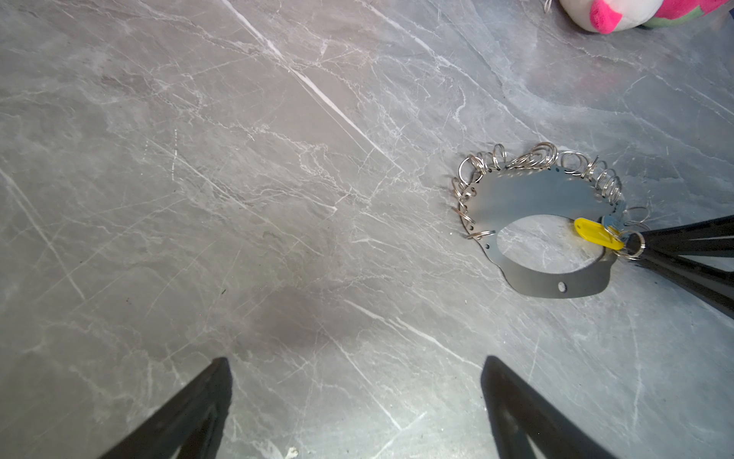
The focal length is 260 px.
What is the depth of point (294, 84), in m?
0.231
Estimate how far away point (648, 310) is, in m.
0.233
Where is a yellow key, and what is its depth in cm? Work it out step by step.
Location: (590, 230)
Endpoints: (574, 225), (623, 243)
Size in the image = sqrt((623 - 574)^2 + (243 - 225)^2) = 52 px
Real size: about 4.8 cm
Distance from the camera = focal length * real size / size in the image = 260 * 4.8 / 52 = 24.0 cm
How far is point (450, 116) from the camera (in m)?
0.253
